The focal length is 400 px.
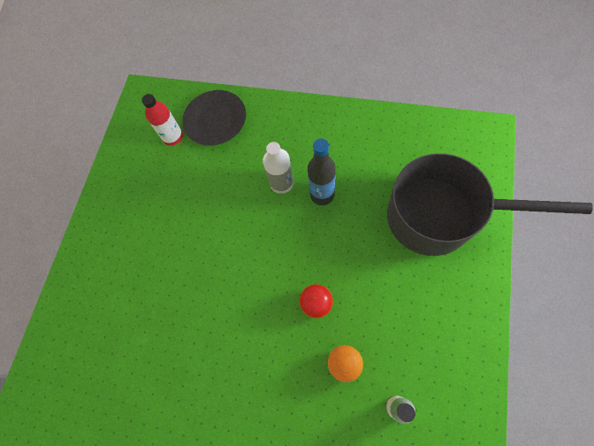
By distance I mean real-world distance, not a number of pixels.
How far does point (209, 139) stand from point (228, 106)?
114 mm

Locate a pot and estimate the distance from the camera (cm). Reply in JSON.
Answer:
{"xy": [451, 204], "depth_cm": 94.8}

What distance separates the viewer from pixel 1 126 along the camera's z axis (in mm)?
2311

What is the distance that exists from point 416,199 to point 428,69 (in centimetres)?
154.7

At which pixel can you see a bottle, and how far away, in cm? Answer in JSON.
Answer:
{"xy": [162, 120], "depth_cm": 96.5}

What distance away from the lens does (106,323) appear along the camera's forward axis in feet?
2.996

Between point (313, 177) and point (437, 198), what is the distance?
319 mm

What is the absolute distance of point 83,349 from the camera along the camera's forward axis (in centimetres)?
89.6

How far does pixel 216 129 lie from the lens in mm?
1068

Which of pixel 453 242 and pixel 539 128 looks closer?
pixel 453 242

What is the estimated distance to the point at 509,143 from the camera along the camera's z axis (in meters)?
0.995

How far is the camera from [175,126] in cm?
102.0

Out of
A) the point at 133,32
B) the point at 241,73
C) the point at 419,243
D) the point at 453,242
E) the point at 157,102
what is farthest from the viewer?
the point at 133,32

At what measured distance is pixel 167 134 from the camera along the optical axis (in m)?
1.014

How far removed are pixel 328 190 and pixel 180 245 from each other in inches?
15.08

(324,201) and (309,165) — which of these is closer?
(309,165)

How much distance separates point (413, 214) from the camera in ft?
3.106

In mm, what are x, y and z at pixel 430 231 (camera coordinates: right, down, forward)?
(307, 19, 930)

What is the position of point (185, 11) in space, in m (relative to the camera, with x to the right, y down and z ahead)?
(-0.712, -1.343, 2.509)
